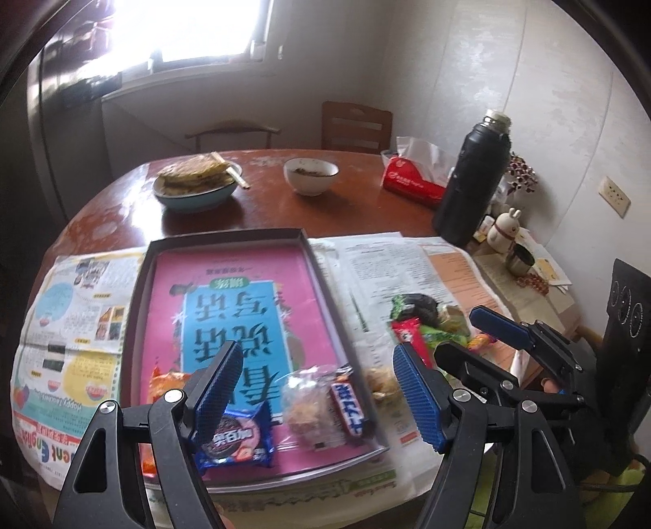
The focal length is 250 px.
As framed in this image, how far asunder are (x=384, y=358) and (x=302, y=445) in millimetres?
138

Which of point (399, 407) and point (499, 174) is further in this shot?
point (499, 174)

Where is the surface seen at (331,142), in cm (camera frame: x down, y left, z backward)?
(-70.2, -5.5, -116.4)

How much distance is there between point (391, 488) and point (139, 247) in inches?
18.56

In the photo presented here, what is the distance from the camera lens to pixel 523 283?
431 mm

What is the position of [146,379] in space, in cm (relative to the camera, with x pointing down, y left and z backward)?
(10.4, 17.8, -19.6)

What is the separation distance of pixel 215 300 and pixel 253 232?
0.113m

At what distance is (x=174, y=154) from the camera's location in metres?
1.038

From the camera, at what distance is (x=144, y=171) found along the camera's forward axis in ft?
1.760

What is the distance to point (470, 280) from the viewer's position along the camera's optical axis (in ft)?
1.328

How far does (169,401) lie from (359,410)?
174 millimetres

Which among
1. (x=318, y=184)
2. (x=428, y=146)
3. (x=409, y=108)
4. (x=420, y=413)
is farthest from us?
(x=409, y=108)

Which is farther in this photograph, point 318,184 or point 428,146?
point 428,146

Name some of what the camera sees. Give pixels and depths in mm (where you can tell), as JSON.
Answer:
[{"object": "red tissue pack", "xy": [411, 179], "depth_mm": 558}, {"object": "orange packet", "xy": [167, 383], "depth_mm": 180}, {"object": "white bowl", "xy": [311, 175]}, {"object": "blue cookie pack", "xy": [240, 440], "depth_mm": 164}, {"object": "clear pastry pack", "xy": [305, 411]}, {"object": "tray", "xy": [305, 285], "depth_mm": 320}]

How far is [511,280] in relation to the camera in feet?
1.426

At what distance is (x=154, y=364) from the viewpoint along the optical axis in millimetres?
210

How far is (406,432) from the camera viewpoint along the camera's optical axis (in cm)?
21.5

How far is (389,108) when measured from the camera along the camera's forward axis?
3.734ft
